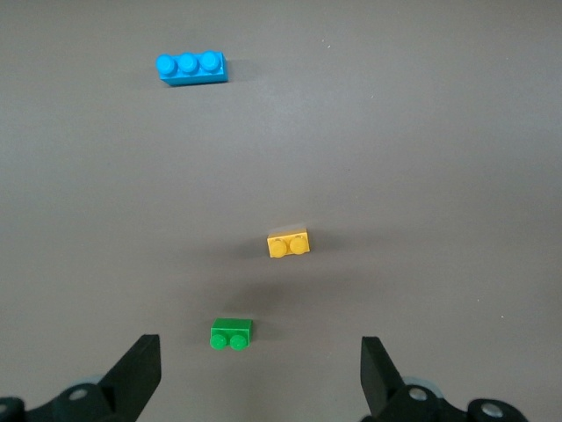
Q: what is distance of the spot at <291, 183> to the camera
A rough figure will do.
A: About 55 centimetres
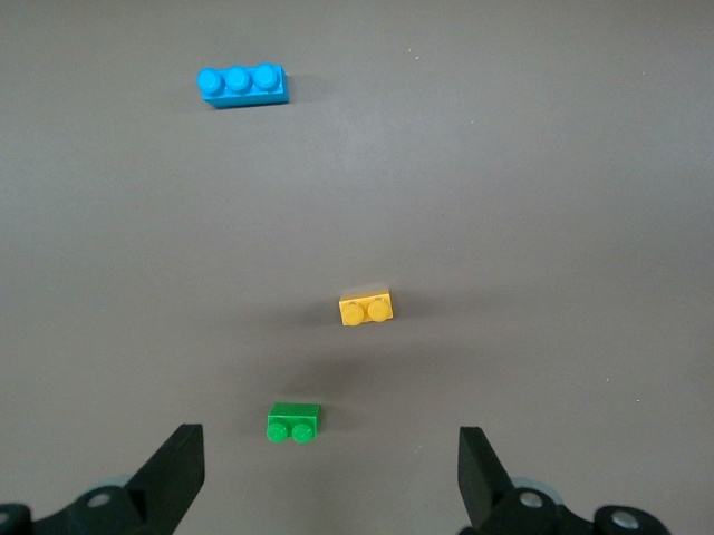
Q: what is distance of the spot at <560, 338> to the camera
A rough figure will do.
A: About 57 centimetres
